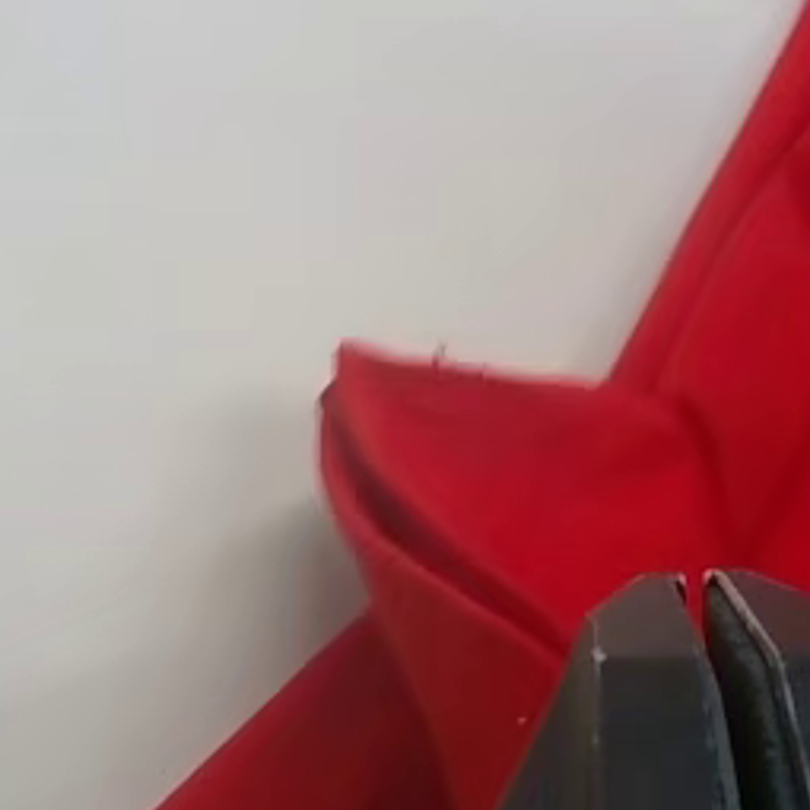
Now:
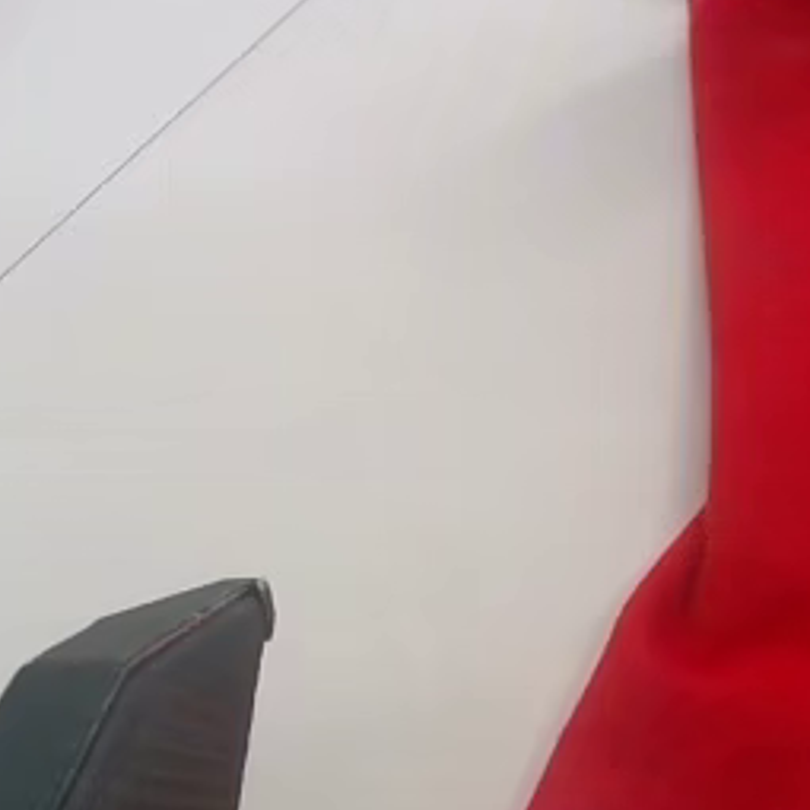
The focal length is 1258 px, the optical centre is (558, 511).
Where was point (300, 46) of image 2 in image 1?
out of view
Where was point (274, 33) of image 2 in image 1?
out of view
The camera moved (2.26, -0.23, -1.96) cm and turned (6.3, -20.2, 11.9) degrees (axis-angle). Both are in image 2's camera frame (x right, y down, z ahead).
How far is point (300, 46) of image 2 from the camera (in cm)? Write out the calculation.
In image 1: out of view, so can't triangulate
Depth ~ 34.7 cm
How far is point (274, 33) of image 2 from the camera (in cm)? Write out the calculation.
In image 1: out of view, so can't triangulate
Depth ~ 35.5 cm
